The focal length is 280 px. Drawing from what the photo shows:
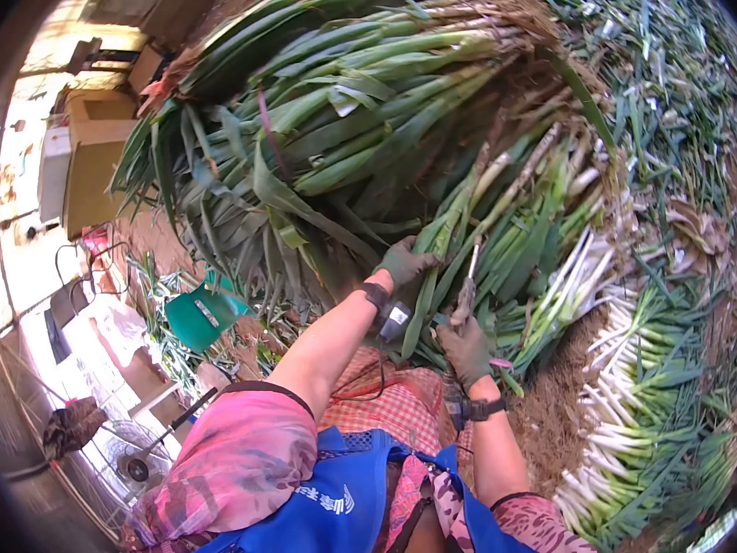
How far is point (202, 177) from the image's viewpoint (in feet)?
1.351

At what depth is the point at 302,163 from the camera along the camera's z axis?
400mm

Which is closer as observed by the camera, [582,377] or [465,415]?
[465,415]

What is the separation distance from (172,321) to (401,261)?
0.992 m

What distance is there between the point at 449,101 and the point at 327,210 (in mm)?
286

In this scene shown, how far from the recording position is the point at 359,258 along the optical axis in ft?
1.895

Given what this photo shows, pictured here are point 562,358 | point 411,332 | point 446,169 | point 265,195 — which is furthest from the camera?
point 562,358

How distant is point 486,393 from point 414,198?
1.300 ft

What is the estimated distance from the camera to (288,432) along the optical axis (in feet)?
0.628

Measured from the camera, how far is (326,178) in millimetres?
409

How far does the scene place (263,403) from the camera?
20.7cm

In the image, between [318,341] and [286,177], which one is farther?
[286,177]

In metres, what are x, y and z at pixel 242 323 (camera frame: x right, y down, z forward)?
(-0.724, 0.263, 1.494)

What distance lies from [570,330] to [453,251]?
2.500 ft

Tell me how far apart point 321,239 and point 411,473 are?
455 mm

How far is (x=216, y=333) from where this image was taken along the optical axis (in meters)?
1.084

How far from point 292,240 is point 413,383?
0.381 meters

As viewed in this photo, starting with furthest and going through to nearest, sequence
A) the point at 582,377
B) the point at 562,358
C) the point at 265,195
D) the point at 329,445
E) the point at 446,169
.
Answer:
the point at 562,358, the point at 582,377, the point at 446,169, the point at 265,195, the point at 329,445

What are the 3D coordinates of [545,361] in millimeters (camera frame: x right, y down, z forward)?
(719, 346, 956)

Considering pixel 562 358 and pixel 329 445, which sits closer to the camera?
pixel 329 445

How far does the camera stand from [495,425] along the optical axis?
0.358m

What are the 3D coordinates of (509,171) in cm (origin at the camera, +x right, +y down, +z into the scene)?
(28.8, -21.9, 50.5)

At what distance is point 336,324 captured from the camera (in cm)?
37.9
